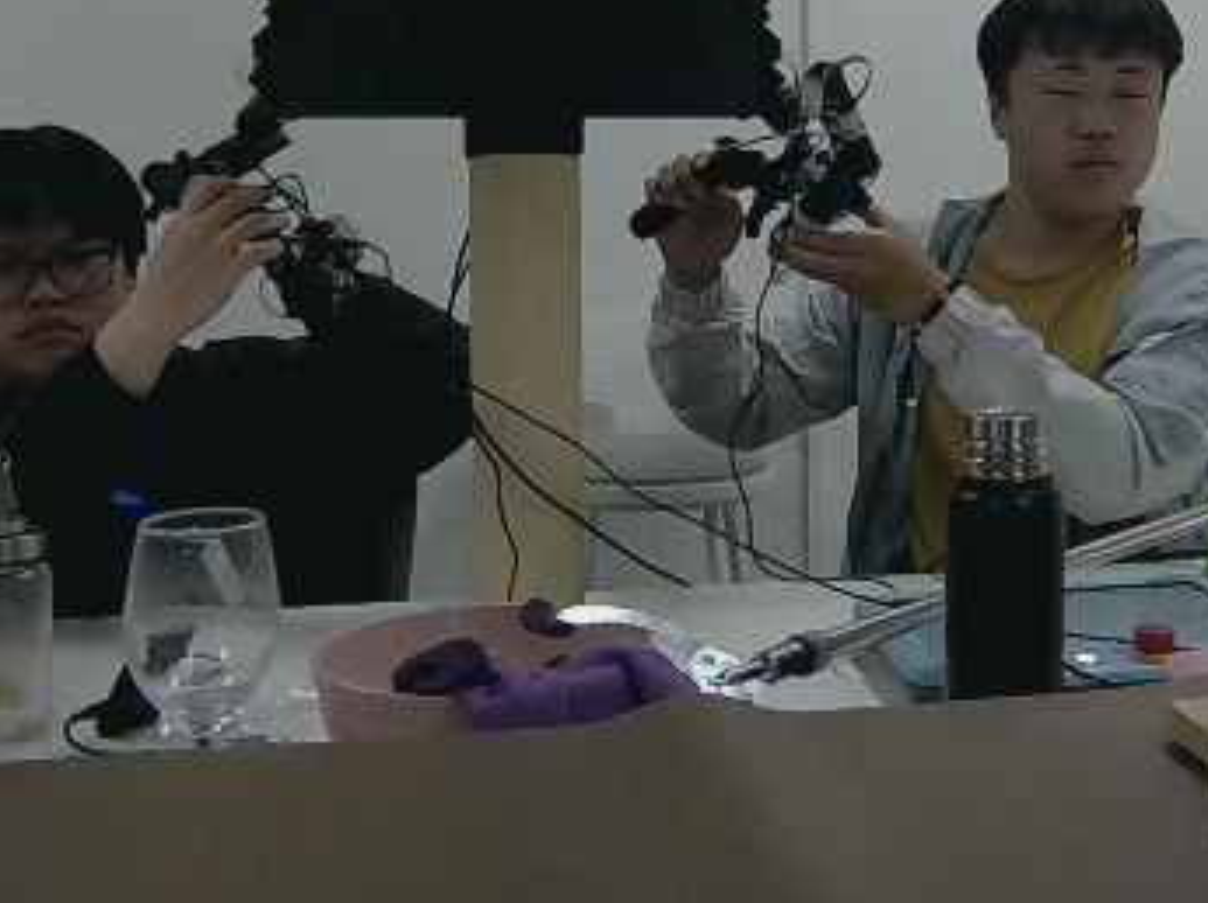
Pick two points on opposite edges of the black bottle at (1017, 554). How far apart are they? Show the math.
Physical span ≈ 6.5 cm
Edge pixels: (950, 554), (1062, 554)
Span in the image = 1062 - 950 = 112 px
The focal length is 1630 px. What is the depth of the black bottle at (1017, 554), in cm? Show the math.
Distance from the camera = focal length * physical span / span in the image = 1630 * 6.5 / 112 = 94.6 cm
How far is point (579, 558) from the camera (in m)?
1.37
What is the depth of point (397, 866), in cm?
62.1
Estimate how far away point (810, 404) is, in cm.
179.2
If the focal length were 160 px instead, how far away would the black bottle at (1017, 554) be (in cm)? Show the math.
Distance from the camera = focal length * physical span / span in the image = 160 * 6.5 / 112 = 9.3 cm
